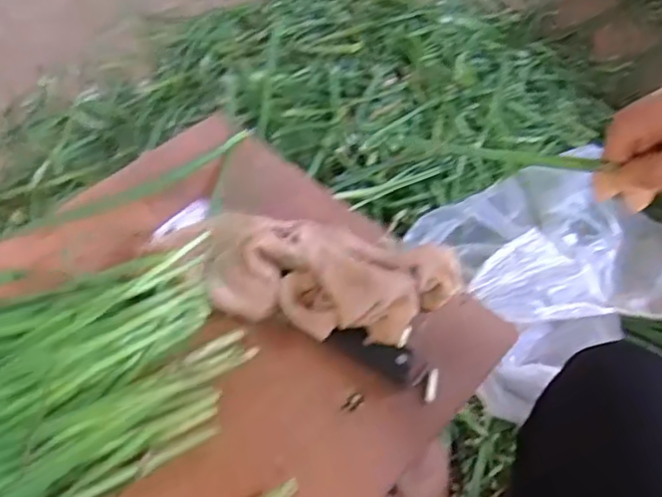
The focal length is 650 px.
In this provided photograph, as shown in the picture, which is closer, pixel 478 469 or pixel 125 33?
pixel 478 469

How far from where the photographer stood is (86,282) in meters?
0.56

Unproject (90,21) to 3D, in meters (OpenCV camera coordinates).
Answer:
(-0.528, -0.501, 1.473)

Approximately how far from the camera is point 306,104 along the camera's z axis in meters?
1.02

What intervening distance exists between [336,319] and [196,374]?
11.3 cm

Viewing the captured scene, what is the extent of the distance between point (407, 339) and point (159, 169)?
0.31 meters

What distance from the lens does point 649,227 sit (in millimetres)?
931

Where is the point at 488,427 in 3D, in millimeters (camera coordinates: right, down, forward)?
(202, 230, 821)

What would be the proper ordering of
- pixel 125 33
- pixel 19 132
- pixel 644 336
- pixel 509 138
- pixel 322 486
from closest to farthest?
1. pixel 322 486
2. pixel 644 336
3. pixel 509 138
4. pixel 19 132
5. pixel 125 33

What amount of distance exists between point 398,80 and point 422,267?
61.9 centimetres

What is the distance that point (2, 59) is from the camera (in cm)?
140.9

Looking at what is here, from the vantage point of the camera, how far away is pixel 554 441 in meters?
0.50

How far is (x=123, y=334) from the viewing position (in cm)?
52.0

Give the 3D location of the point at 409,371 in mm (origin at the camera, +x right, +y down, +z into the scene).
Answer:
(63, 97, 513)

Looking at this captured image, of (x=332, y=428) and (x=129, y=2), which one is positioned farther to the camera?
(x=129, y=2)

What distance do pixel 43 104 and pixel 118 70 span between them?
155 mm

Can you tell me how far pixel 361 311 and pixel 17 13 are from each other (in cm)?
129.5

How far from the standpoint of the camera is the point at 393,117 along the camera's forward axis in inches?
40.40

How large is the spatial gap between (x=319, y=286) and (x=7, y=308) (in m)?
0.25

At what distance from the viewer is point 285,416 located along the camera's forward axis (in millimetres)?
490

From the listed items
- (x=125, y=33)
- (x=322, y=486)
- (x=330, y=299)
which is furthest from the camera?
(x=125, y=33)

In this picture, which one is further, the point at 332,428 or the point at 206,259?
the point at 206,259

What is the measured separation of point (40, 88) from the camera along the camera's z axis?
136.4 centimetres
